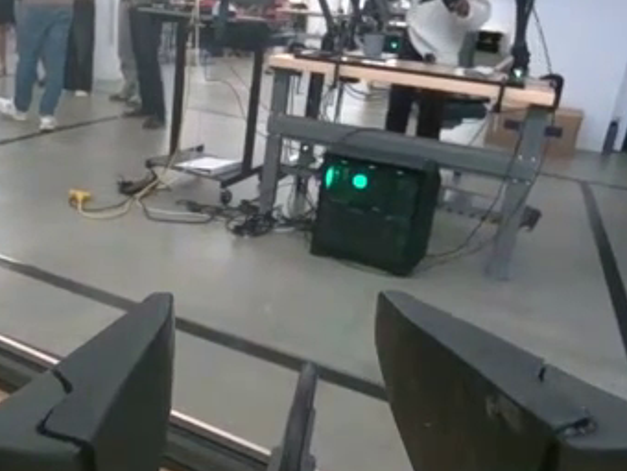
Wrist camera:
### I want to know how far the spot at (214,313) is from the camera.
222 cm

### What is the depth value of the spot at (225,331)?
211 cm

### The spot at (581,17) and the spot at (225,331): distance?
497 cm

